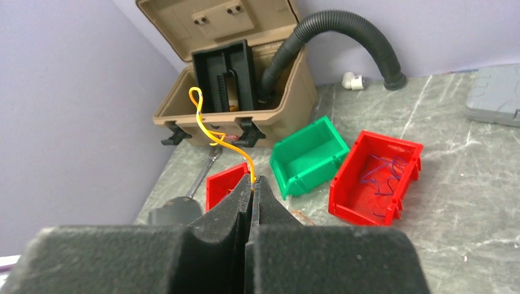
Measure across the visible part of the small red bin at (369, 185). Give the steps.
True size: about 12.2 cm
Opposite edges: (343, 163), (405, 192)
Size in the image = sqrt((405 - 343)^2 + (192 - 163)^2) = 68 px
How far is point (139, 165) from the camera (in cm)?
89.3
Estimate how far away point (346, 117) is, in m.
0.694
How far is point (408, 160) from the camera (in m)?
0.529
